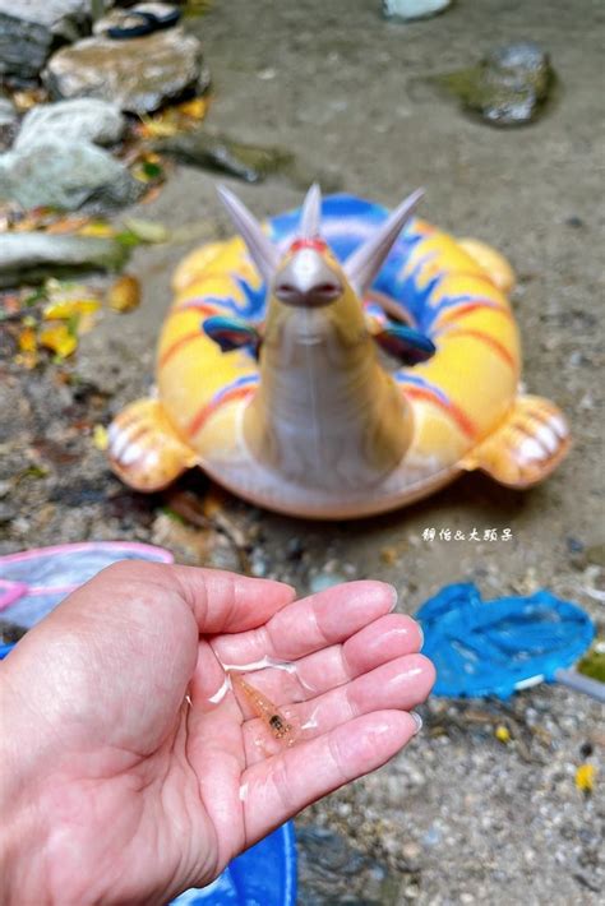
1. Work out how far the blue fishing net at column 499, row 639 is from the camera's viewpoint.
2.13 m
